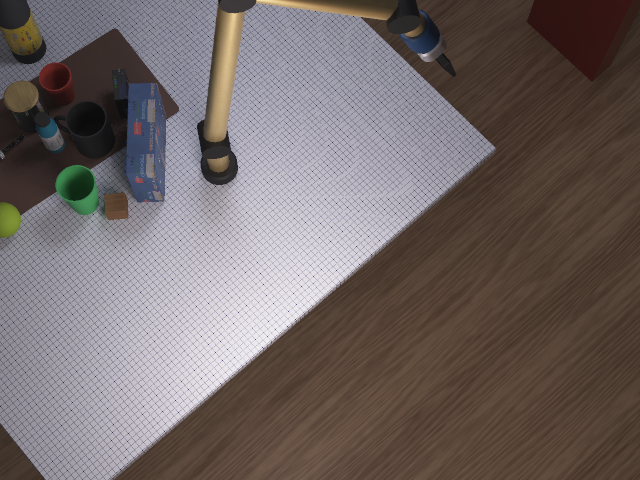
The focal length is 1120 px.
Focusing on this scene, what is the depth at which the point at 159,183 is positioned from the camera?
230.4cm

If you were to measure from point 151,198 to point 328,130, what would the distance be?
413mm

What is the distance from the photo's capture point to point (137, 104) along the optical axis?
7.500 ft

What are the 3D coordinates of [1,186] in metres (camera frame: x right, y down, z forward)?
(-0.682, -0.115, 2.394)

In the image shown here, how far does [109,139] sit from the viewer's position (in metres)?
2.39

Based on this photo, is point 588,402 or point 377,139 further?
point 588,402

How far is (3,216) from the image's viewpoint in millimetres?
2299

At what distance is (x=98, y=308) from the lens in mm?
2306

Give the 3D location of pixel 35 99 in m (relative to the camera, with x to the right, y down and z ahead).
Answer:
(-0.596, -0.294, 2.342)

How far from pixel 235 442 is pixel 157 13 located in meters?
1.19

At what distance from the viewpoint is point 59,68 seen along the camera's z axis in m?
2.41

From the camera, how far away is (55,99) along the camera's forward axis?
242.4cm

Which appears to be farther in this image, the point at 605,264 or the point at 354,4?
the point at 605,264

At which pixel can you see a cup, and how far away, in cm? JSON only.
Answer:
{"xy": [57, 83], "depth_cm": 245.5}

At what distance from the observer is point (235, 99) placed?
2470 mm

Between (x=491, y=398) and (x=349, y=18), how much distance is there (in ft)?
3.83

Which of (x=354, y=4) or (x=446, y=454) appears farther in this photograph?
(x=446, y=454)

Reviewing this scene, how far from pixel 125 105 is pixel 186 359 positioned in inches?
22.17

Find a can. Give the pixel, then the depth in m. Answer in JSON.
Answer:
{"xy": [24, 104], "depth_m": 2.338}
